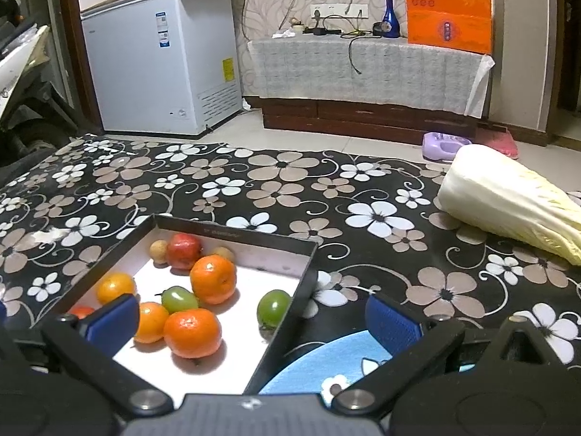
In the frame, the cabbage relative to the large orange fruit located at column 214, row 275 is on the right.
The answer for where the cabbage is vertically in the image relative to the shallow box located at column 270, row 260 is up.
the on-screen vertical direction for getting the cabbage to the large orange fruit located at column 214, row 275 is down
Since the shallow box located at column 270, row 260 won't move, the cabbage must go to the left in the image to meet it.
